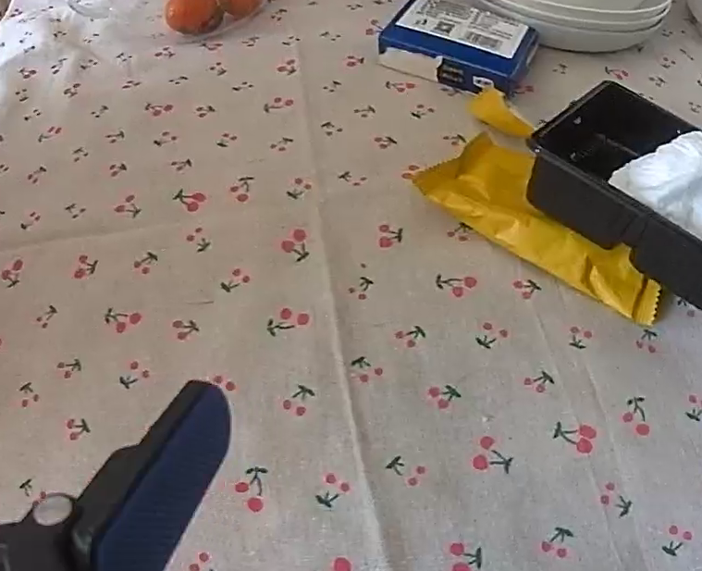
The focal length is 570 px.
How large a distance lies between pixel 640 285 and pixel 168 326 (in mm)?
204

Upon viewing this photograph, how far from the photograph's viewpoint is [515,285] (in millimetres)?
239

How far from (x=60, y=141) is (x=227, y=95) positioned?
0.11 m

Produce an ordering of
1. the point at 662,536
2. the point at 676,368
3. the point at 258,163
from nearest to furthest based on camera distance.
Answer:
1. the point at 662,536
2. the point at 676,368
3. the point at 258,163

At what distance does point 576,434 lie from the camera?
0.648 ft

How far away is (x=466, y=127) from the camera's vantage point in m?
0.30

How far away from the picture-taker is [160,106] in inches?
12.53

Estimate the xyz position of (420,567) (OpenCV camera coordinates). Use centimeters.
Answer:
(1.9, 9.5, 17.5)

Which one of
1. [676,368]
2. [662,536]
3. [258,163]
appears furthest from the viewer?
[258,163]

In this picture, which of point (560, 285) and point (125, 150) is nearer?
point (560, 285)

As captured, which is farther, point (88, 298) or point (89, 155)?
point (89, 155)

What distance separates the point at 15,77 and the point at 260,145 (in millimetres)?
222

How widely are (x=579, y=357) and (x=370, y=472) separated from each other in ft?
0.31

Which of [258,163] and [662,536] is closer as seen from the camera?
[662,536]

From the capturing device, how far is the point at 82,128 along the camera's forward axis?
30.9 cm

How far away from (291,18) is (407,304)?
0.25 metres

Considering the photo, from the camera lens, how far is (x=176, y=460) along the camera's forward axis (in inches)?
3.70

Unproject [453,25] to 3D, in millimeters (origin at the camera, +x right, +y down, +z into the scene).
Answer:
(59, -159, 318)

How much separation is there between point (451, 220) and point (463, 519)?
13.7 centimetres

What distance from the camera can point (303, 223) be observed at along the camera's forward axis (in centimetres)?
26.3

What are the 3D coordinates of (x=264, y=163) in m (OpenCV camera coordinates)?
(-0.046, -0.061, 0.285)

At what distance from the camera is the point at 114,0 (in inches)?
13.67

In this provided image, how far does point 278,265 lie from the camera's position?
250 millimetres
